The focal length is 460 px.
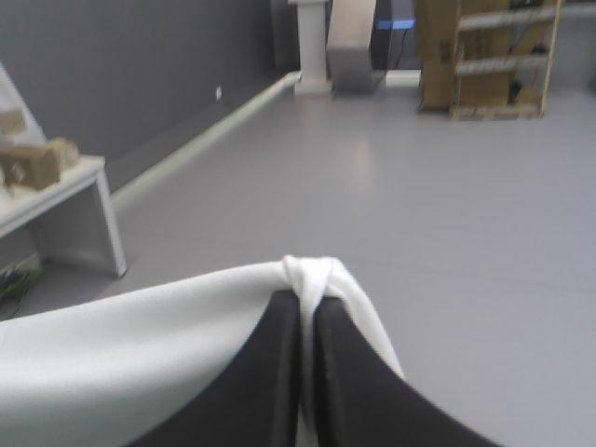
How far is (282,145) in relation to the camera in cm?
409.1

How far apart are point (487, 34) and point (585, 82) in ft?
4.128

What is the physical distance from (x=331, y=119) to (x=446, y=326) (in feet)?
10.103

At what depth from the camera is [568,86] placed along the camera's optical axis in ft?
15.434

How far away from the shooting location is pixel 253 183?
341.8cm

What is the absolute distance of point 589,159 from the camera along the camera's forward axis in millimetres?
3237

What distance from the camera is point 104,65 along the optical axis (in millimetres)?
3330

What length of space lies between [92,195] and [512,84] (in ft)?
12.556

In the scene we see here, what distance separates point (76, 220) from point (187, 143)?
6.397 ft

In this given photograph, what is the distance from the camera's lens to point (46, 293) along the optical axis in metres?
2.445

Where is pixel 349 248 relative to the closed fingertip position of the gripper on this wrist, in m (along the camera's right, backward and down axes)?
(0.285, -2.372, 0.219)

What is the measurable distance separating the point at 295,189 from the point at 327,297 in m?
3.135

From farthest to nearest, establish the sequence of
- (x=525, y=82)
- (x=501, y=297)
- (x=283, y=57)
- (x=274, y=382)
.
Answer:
(x=283, y=57) → (x=525, y=82) → (x=501, y=297) → (x=274, y=382)

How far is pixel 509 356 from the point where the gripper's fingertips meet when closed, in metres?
1.859

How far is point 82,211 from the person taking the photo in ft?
8.032

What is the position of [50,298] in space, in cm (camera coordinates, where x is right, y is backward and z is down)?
(-127.6, -240.8, 50.1)

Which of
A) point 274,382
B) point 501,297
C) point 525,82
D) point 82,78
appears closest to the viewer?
point 274,382

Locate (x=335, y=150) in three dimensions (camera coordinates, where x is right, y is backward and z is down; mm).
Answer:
(325, -3854, -432)

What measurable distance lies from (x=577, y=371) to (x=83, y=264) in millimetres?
2430

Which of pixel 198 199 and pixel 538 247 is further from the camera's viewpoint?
pixel 198 199

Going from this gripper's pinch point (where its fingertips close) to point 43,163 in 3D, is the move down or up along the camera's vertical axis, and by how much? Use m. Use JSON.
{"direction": "up", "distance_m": 0.197}

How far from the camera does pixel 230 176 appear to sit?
3.585 meters

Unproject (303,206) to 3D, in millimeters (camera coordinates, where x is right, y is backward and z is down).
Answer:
(40, -3000, 29)

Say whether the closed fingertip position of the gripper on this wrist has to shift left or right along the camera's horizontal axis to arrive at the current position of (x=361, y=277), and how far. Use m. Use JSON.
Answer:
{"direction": "right", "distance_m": 0.313}

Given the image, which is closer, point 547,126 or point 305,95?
point 547,126

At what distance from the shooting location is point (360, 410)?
68 millimetres

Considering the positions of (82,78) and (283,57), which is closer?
(82,78)
